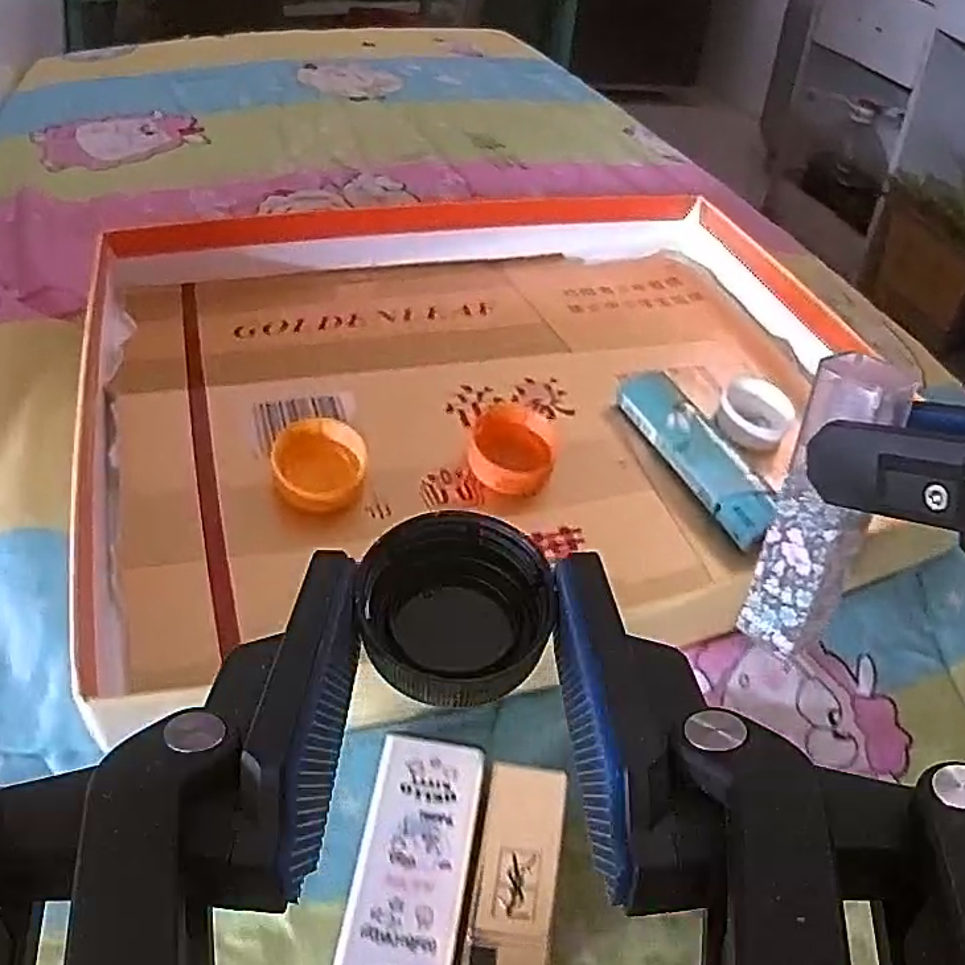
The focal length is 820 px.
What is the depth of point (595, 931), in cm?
15.5
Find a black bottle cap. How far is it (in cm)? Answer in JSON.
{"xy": [455, 612], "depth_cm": 12.3}
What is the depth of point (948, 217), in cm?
129.8
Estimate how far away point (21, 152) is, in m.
0.475
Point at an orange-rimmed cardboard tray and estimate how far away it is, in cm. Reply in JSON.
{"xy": [406, 231], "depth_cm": 37.3}
